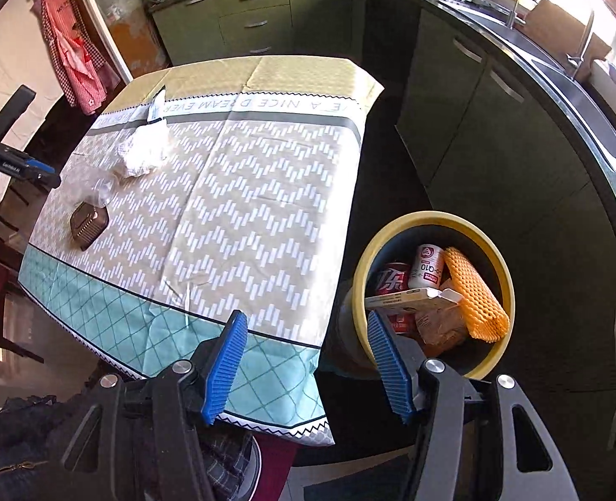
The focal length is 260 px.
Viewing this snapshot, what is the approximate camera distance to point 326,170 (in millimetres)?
296

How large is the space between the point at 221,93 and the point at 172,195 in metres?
0.218

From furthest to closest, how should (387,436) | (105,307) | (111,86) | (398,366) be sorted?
(111,86) → (387,436) → (105,307) → (398,366)

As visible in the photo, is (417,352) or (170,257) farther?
(170,257)

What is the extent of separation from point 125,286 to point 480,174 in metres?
0.862

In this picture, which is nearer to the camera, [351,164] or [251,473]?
[351,164]

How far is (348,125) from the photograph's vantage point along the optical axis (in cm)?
32.6

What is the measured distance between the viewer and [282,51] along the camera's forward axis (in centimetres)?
144.5

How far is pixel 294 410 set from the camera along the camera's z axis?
0.207m

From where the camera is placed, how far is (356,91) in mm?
361

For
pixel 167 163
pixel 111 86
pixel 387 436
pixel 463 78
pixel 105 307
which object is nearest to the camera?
pixel 105 307

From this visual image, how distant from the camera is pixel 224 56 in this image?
1398 mm

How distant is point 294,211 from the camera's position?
27.8 cm

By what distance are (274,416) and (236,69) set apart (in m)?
0.560

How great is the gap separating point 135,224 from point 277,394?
270mm

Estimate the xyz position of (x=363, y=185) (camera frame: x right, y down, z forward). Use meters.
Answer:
(0.240, -0.284, 1.095)

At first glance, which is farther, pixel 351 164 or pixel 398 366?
pixel 351 164

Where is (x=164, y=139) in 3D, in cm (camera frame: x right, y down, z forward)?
(-20.9, -16.3, 31.3)

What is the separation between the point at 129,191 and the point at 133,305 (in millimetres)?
174

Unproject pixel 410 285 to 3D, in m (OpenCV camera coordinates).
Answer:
(0.146, 0.049, 0.349)

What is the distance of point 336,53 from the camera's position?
150.5cm

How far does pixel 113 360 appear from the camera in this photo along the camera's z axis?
0.220m

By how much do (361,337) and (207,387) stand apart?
0.225 metres
